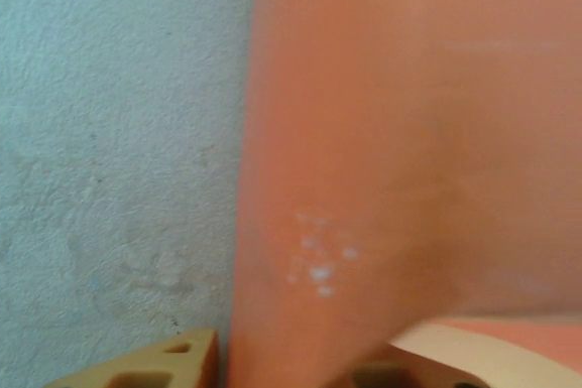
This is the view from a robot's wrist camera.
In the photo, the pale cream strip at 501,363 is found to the right of the gripper.
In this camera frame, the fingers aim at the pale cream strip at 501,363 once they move down.
